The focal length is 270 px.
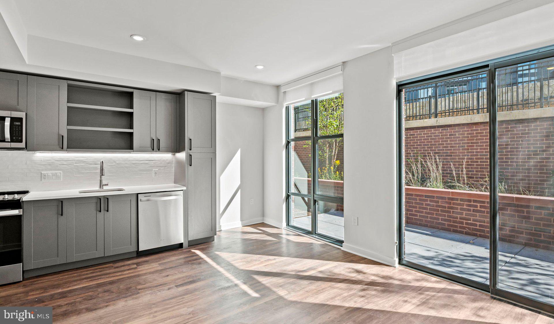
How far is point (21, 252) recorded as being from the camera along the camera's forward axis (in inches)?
120

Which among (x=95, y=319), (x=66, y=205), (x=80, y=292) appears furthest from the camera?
(x=66, y=205)

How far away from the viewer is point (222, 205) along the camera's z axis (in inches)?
205

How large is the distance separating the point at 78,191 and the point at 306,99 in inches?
146

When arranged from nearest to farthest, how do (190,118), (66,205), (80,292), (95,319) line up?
(95,319), (80,292), (66,205), (190,118)

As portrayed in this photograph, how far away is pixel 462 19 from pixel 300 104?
9.16 feet

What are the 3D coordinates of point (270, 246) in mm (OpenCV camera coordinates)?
(-106, 1309, 4262)

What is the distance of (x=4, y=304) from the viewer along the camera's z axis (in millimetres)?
2537

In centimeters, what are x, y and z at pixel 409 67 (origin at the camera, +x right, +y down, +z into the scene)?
(158, -112, 325)

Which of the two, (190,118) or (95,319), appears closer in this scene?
(95,319)

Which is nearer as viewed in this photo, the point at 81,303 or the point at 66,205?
the point at 81,303

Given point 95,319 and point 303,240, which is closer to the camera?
point 95,319

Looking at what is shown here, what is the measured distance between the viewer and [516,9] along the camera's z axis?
243 centimetres

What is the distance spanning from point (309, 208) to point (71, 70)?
13.1 feet

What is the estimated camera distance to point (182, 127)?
4285 mm

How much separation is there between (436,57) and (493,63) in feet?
1.74

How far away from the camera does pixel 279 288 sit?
9.48 feet

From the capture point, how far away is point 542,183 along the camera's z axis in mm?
2408

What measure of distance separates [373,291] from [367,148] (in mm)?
1781

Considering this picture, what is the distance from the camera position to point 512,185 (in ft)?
8.46

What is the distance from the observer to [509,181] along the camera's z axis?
260 centimetres

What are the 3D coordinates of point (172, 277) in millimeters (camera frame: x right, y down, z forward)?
(-1208, 1329, 3148)

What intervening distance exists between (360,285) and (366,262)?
2.27ft
